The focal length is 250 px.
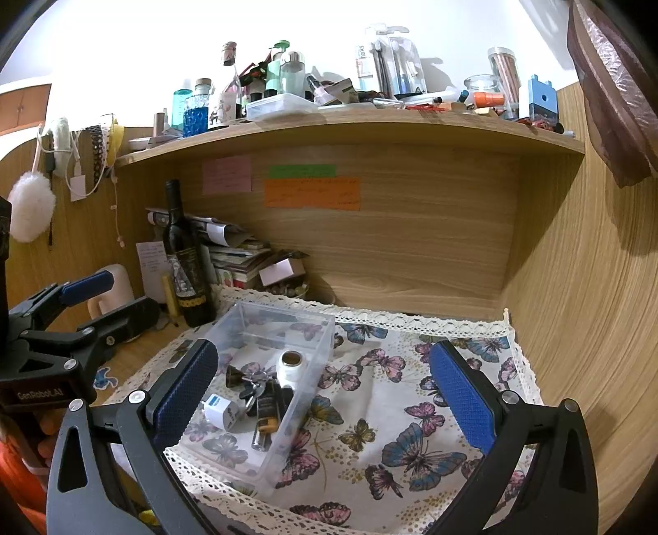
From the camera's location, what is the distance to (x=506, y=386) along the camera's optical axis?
11.15 inches

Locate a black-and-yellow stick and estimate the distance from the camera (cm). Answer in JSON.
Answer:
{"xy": [266, 419], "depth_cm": 24.7}

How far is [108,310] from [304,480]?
0.448 metres

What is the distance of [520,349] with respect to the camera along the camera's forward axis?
0.962ft

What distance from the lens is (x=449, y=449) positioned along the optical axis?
0.215m

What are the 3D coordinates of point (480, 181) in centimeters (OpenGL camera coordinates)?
(29.1, 17.0, -38.1)

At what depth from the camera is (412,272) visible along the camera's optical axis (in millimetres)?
492

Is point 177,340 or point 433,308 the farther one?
point 433,308

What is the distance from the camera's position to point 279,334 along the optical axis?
407 mm

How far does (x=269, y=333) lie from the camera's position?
0.410m

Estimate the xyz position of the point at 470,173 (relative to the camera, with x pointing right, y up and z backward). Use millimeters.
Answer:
(270, 182, -382)

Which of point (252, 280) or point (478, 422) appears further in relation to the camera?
point (252, 280)

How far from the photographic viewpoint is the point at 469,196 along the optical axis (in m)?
0.400

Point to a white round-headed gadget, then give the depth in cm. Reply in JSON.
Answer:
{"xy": [291, 365], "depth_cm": 32.2}

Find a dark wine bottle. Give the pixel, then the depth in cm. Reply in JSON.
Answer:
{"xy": [184, 260], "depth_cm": 41.6}

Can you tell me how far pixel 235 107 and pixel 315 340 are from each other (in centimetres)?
38.0

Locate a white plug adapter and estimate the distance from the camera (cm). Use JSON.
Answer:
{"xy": [222, 411], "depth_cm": 24.0}

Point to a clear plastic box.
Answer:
(325, 329)

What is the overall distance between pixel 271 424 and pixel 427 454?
18.1 cm

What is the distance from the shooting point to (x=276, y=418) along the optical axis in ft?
0.817

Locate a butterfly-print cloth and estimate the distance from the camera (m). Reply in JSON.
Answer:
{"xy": [391, 411], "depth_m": 0.285}

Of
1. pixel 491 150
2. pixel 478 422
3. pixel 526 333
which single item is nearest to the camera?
pixel 478 422

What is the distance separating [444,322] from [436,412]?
0.630ft
